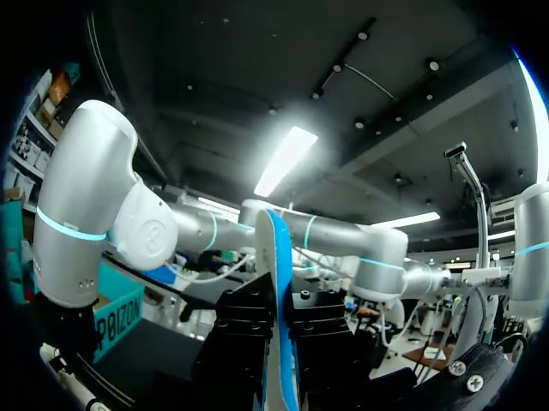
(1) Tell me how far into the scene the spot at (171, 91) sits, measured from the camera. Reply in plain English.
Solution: About 1.78 m from the camera.
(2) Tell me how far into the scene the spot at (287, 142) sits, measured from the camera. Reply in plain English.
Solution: About 1.83 m from the camera.
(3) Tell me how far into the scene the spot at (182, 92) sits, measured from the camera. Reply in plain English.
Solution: About 1.82 m from the camera.
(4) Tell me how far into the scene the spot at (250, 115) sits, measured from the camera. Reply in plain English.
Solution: About 2.10 m from the camera.
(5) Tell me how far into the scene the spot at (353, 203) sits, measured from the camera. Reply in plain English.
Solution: About 3.49 m from the camera.
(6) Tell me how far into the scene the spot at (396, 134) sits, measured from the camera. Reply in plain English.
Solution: About 1.40 m from the camera.
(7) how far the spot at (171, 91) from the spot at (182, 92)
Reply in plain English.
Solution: They're about 0.20 m apart.
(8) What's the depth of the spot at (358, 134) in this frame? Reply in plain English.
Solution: About 1.92 m.
